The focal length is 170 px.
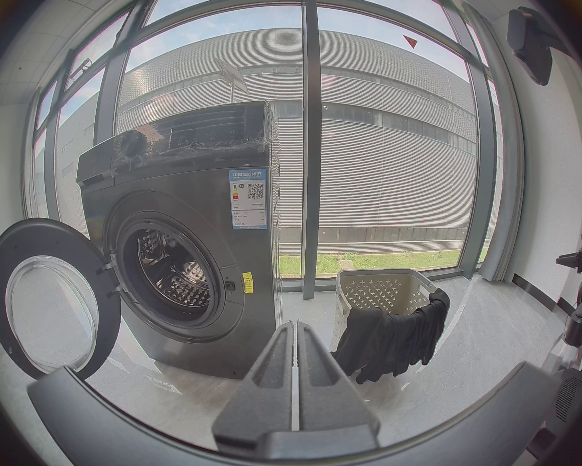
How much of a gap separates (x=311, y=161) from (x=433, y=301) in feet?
2.429

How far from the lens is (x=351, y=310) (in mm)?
410

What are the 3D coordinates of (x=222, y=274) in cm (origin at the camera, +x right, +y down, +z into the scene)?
(-15.0, 9.1, 34.6)

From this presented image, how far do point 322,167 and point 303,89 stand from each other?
0.437 meters

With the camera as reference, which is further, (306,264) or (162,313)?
(306,264)

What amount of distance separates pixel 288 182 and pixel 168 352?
924mm

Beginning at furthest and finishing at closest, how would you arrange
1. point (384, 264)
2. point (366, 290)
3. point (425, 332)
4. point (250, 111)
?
point (384, 264) > point (366, 290) > point (425, 332) > point (250, 111)

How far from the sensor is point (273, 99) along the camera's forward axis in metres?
0.741

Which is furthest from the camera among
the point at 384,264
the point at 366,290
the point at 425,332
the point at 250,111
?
the point at 384,264

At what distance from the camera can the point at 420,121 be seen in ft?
2.518

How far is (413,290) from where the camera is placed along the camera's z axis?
0.589 m

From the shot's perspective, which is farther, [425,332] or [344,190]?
[344,190]

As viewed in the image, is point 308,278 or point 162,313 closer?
point 162,313

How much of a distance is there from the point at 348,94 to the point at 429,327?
1111mm

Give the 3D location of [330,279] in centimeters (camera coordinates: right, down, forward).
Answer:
(25.6, 30.2, 104.5)

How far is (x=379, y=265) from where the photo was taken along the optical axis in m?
1.051

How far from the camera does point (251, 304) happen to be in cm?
36.1

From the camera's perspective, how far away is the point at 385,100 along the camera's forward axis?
2.394 ft

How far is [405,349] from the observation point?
391 millimetres

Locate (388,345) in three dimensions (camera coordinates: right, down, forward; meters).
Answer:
(0.279, 0.322, 0.377)

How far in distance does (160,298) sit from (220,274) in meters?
0.305

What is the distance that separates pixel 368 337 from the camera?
381mm

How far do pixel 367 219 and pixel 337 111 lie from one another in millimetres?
640
